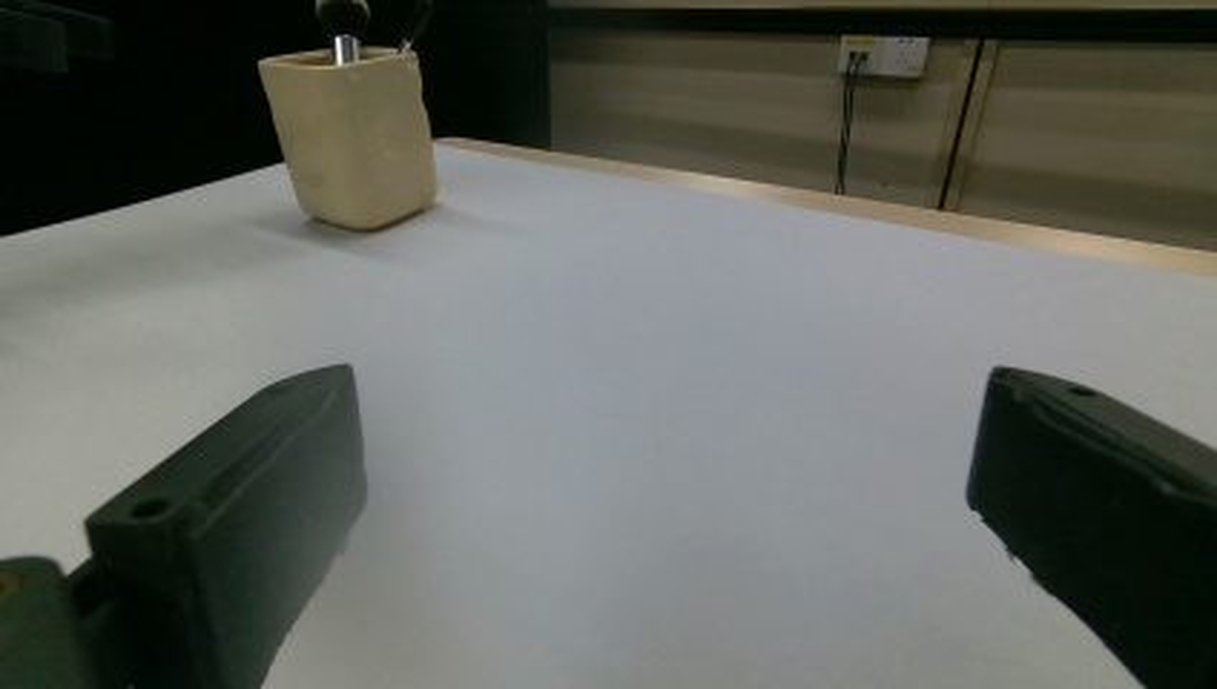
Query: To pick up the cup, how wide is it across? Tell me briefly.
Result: The cup: about 3.9 inches.
